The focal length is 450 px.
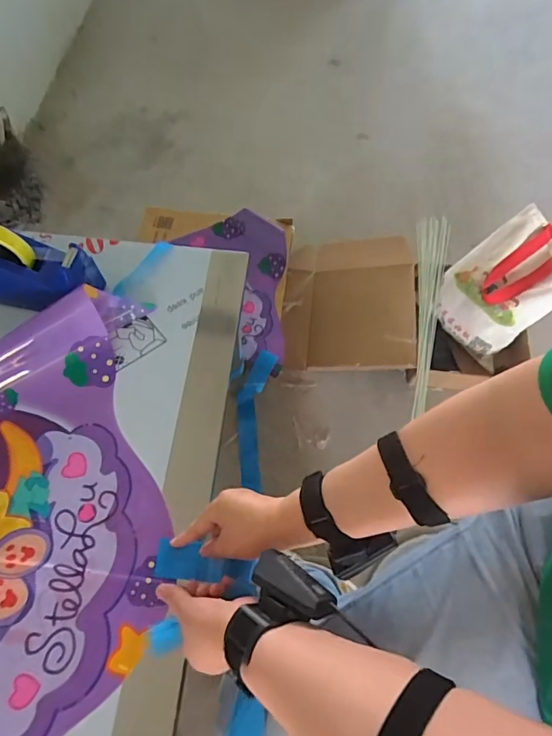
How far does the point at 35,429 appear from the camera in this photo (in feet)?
1.818

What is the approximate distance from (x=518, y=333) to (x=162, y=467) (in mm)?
881

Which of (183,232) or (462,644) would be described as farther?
(183,232)

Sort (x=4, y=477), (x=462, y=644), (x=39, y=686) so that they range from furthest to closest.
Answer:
(x=4, y=477), (x=39, y=686), (x=462, y=644)

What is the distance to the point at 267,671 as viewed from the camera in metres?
0.334

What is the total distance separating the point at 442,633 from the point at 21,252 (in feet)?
2.027

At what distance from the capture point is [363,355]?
3.810ft

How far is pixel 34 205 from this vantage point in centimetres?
124.1

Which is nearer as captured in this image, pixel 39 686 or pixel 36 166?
pixel 39 686

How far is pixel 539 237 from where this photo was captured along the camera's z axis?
3.494ft

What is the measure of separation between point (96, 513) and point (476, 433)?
1.352 ft

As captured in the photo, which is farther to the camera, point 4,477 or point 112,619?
point 4,477

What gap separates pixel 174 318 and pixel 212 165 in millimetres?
814

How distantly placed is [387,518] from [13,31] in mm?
1904

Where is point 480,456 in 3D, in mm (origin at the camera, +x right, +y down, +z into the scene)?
(153, 66, 353)

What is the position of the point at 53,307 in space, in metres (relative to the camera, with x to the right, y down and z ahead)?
(-0.289, -0.079, 0.566)

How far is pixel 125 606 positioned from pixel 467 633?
332 millimetres

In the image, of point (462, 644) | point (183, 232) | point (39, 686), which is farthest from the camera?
point (183, 232)

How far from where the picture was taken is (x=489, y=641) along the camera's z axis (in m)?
0.397

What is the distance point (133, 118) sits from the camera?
4.702 ft

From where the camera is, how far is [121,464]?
0.542 metres

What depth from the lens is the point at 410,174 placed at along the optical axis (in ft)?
4.412

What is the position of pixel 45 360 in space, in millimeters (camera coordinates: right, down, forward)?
(-303, -11, 572)
